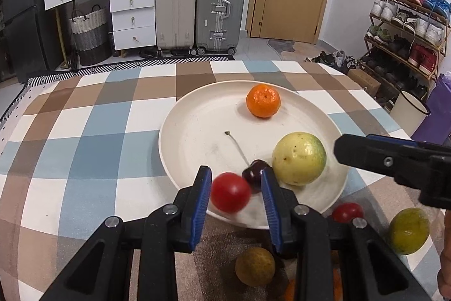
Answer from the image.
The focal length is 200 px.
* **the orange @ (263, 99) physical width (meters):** 0.045
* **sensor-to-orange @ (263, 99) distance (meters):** 0.253
